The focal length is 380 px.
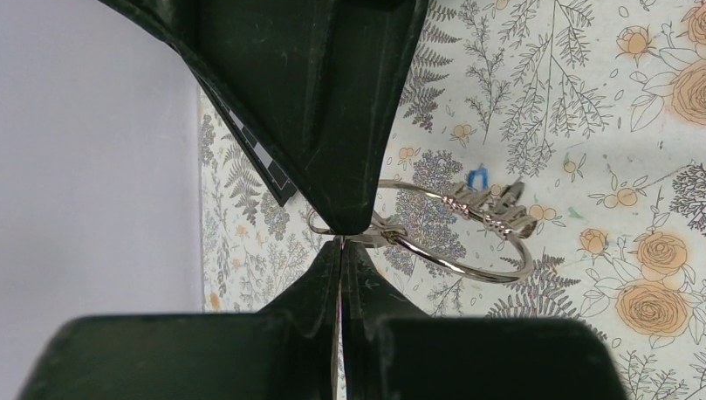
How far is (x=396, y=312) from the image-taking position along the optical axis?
3.04 inches

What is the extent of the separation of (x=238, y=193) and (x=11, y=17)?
0.326m

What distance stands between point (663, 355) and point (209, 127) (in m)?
0.589

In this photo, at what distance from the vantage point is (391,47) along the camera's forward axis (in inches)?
4.04

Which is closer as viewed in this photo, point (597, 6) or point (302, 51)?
point (302, 51)

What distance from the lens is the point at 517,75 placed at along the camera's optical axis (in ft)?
0.977

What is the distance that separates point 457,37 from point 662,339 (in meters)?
0.277

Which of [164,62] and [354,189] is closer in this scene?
[354,189]

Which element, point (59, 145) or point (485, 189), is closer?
point (485, 189)

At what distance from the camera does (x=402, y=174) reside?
1.226 ft

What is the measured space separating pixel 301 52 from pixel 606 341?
12.19 inches

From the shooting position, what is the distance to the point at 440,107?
34.1 cm

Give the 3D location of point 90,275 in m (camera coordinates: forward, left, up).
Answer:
(0.540, 0.383, -0.110)

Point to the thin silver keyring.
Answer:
(469,269)

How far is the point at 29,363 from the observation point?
0.499m

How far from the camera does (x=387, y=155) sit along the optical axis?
38.3 cm

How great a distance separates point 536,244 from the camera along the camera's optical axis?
0.996ft

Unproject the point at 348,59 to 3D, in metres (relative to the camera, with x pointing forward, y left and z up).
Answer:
(0.102, 0.001, 0.038)
